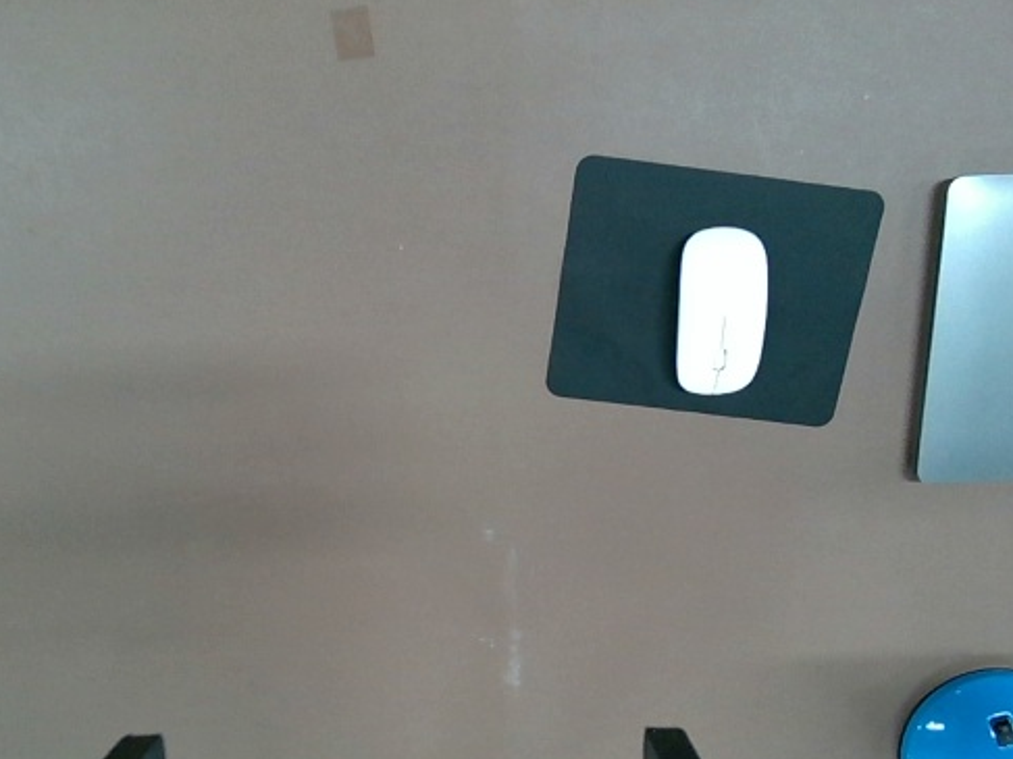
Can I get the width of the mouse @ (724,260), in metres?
About 0.058 m.
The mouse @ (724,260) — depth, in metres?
About 0.528 m.
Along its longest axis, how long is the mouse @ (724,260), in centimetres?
About 11.1 cm.
